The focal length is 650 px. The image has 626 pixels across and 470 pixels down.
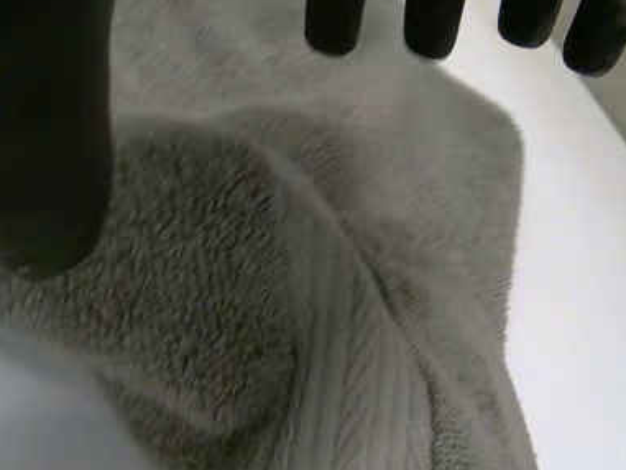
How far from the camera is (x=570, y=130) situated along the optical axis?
1.785 feet

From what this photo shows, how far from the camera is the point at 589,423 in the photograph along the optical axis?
293mm

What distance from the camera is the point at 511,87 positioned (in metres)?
0.51

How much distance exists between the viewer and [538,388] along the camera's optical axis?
285mm

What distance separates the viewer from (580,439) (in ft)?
0.92

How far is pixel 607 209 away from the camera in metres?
0.48

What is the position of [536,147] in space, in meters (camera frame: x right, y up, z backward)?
(0.165, 0.065, -0.470)

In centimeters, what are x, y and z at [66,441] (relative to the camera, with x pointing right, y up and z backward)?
(-5.8, -4.9, -15.6)

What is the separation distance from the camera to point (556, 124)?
0.53 meters

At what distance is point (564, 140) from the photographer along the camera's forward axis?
520 mm

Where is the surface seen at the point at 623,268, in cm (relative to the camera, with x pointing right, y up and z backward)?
(21.2, -2.3, -43.4)

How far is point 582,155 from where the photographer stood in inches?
20.66
